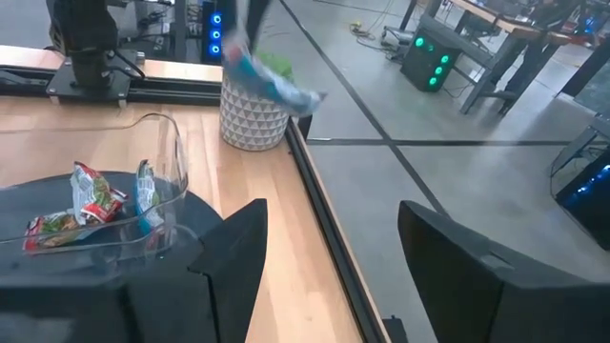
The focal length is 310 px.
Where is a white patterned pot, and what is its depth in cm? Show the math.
Position in the image: (253, 117)
Edge pixels: (220, 106), (281, 139)
Span in the image = √((281 - 220)² + (139 - 106)²) = 69 px
Real span ≈ 12.4 cm
Depth = focal length · real span / span in the image = 310 · 12.4 / 69 = 55.7 cm
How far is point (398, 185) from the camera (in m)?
2.055
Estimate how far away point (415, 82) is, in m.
3.507
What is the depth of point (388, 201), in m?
1.907
